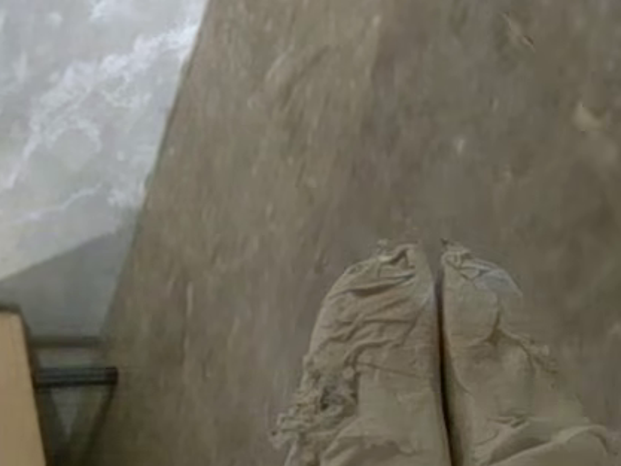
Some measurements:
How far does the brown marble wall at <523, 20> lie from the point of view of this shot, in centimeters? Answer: 42.5 centimeters.
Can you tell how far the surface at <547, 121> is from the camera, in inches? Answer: 15.9 inches.
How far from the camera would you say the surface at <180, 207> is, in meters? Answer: 0.783 meters.
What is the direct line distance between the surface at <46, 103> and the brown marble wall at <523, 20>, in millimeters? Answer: 460 millimeters.
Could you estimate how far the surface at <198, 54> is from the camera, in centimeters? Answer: 76.7 centimeters.
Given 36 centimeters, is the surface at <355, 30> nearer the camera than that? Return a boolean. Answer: False
